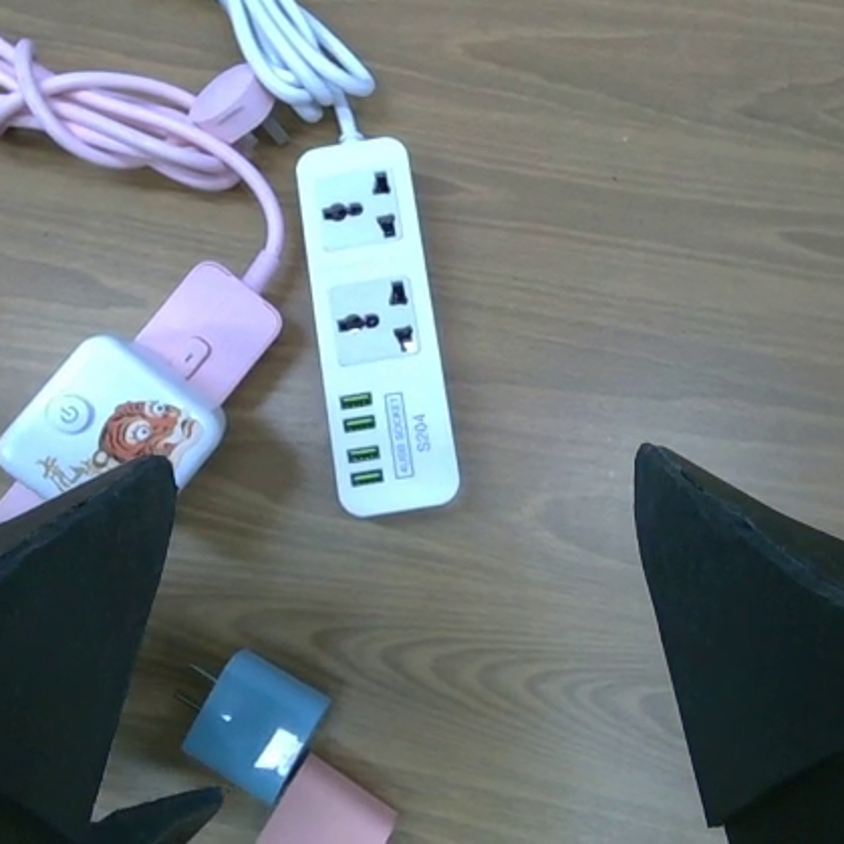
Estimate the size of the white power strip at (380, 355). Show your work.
Physical size: about 15.6 cm
Edge pixels: (350, 142), (402, 509)
Size in the image = sqrt((402 - 350)^2 + (509 - 142)^2) = 371 px
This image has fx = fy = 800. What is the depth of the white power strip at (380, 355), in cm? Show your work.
Distance from the camera = focal length * physical size / size in the image = 800 * 15.6 / 371 = 33.6 cm
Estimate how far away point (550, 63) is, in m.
0.378
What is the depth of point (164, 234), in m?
0.370
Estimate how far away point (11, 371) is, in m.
0.360
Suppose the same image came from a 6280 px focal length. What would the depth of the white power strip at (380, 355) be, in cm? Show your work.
Distance from the camera = focal length * physical size / size in the image = 6280 * 15.6 / 371 = 264.1 cm
